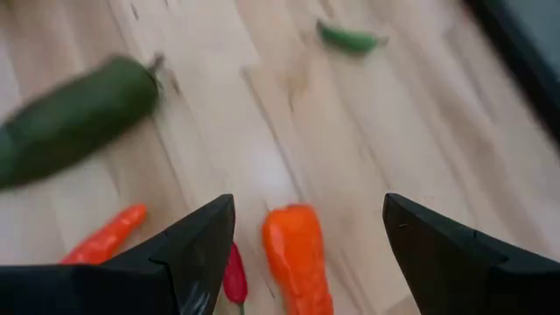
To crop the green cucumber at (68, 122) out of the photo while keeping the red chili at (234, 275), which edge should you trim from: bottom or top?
top
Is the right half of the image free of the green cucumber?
yes
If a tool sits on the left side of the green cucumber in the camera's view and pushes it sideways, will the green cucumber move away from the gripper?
no
